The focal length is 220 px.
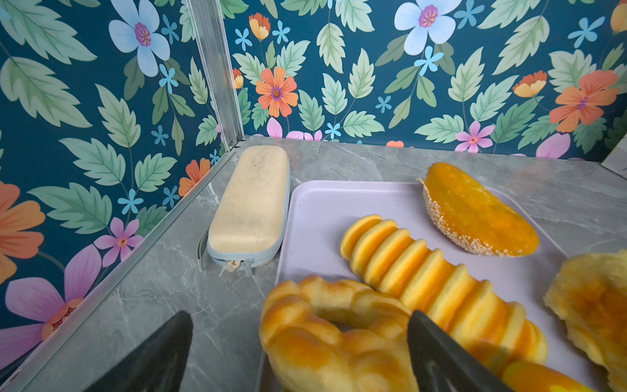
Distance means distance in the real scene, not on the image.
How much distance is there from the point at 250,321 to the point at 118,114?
28.7 centimetres

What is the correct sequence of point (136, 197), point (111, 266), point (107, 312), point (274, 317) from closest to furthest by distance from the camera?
point (274, 317), point (107, 312), point (111, 266), point (136, 197)

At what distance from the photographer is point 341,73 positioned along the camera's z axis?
39.0 centimetres

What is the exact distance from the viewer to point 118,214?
28.8 centimetres

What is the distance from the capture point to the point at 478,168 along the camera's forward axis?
33.8 cm

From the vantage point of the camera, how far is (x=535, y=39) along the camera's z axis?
12.22 inches

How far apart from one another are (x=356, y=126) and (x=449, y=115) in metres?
0.161

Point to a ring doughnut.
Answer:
[325,325]

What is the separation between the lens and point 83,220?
251 mm

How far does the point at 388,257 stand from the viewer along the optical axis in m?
0.178

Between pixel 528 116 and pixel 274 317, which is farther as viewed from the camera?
pixel 528 116

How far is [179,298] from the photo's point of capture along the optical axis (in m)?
0.202

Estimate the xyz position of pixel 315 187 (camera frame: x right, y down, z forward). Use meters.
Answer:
(0.020, -0.015, 0.306)

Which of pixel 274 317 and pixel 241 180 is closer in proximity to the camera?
pixel 274 317

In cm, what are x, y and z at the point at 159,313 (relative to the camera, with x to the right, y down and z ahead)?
(-12.4, 9.4, 19.3)

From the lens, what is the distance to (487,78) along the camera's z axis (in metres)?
0.346

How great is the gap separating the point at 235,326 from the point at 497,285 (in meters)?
0.232

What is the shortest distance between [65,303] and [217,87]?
14.84 inches
